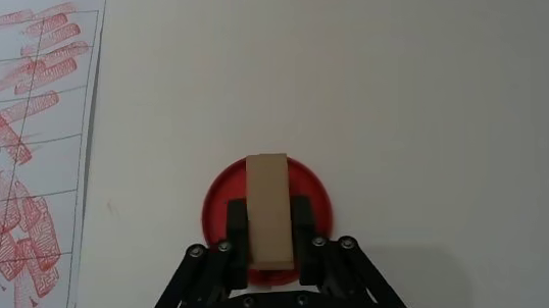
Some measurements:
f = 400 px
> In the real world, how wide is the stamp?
0.017 m
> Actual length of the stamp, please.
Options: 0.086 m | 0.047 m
0.047 m
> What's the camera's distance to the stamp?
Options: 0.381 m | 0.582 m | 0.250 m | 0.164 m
0.164 m
